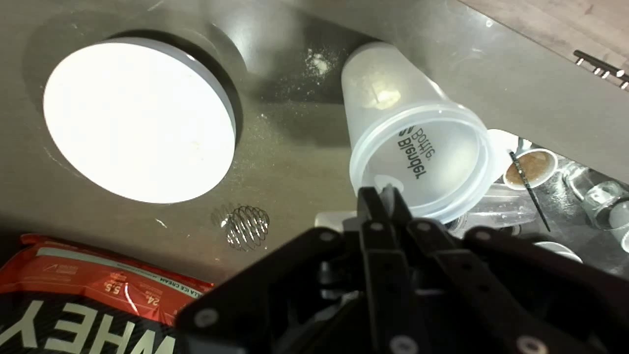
camera to pixel (x=457, y=204) distance pls
[centimetres] Number only.
Answer: 25.1
Taking depth into account, what's the distance between pixel (x=457, y=204) and pixel (x=471, y=68) in centimetres? Number only.
Answer: 19.1
Between pixel (x=298, y=246) and pixel (x=417, y=296), which is further from where the shot was taken?
Answer: pixel (x=298, y=246)
Can you tell how far pixel (x=420, y=158) is from the camera in centimetres? Number only.
Answer: 29.6
